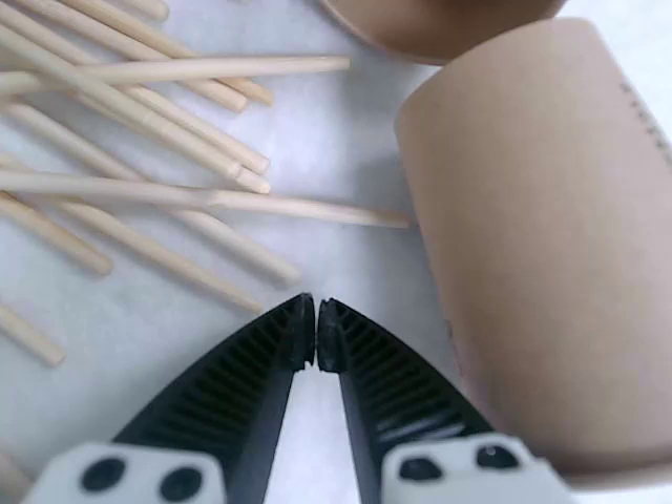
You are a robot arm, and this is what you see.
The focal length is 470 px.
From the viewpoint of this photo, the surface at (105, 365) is 12.6 cm away.
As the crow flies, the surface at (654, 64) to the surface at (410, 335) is 11.9 cm.
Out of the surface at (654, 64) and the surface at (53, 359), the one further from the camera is the surface at (654, 64).
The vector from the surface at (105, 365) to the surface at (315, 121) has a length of 8.8 cm.
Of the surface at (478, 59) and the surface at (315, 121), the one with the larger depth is the surface at (315, 121).
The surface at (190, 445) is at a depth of 8.2 cm.
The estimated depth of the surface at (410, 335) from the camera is 13.9 cm.
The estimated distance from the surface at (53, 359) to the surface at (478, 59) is 12.7 cm.
